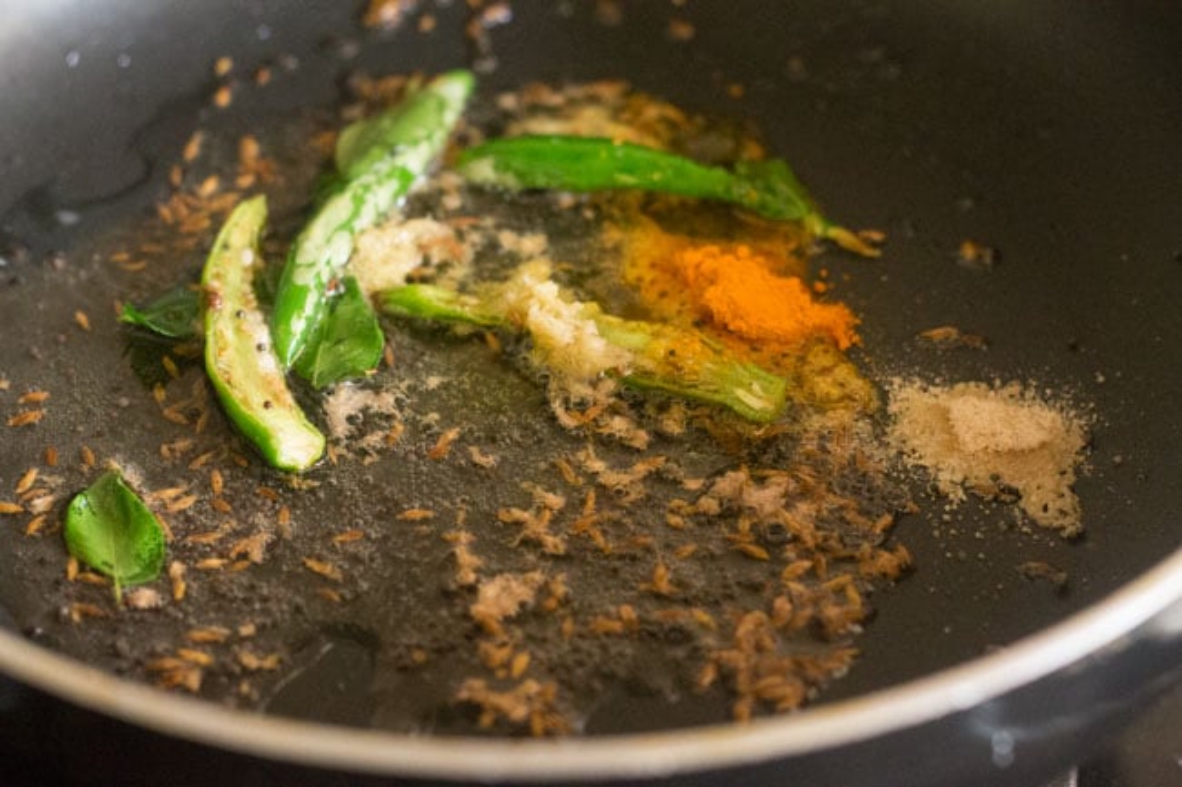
- I'd like the real length of the green chili pepper at (650,175), please.
1: 12.1 cm
2: 21.1 cm
3: 7.0 cm
- 3
- Along the viewing direction, how far away is the curry leaf at (115,533)?
1: 28.5 cm
2: 53.3 cm
3: 99.9 cm
4: 15.2 cm
- 1
- Compute the real length of the turmeric powder at (733,288).
1: 3.8 cm
2: 6.3 cm
- 1
- gripper aperture needed for the curry leaf at (115,533)?
- 1.6 cm
